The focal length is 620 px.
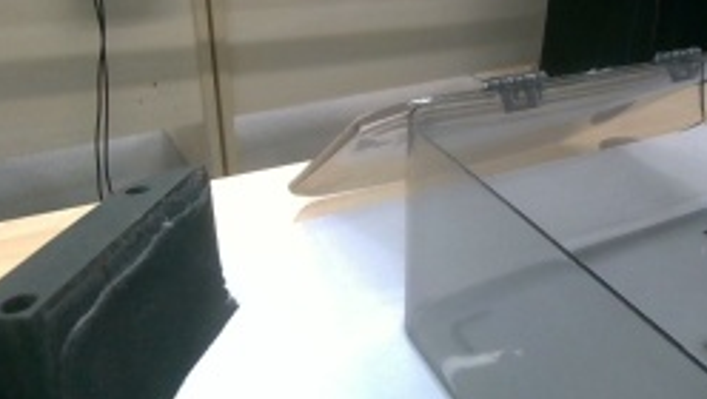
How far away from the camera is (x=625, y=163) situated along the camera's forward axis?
0.307 meters

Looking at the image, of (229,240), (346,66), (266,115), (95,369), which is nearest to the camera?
(95,369)

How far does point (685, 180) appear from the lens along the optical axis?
1.101ft

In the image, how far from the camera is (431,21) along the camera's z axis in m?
1.598

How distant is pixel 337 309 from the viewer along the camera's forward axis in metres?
0.281

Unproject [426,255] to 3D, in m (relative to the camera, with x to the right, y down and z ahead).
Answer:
(0.027, 0.020, 0.229)

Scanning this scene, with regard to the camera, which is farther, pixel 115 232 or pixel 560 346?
pixel 560 346

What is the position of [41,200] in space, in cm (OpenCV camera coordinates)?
(-73.1, -0.1, 158.2)

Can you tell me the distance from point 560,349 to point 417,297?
0.089 metres

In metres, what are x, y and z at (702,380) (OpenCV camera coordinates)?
(0.070, 0.037, 0.119)

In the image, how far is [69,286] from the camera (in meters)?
0.067

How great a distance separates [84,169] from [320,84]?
2.121ft

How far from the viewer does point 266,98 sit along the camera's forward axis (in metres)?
1.518

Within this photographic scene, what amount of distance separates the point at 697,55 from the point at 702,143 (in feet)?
0.193

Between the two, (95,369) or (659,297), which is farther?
(659,297)

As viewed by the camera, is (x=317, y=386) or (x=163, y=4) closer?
(x=317, y=386)

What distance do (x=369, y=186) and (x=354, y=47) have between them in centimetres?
124.7

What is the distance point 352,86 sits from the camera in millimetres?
1602

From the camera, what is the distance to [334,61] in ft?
5.068

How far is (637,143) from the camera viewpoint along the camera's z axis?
30.2 cm

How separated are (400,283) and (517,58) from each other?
1626 mm

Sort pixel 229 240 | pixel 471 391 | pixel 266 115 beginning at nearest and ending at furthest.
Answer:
pixel 471 391 < pixel 229 240 < pixel 266 115

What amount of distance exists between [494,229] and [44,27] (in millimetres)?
1248
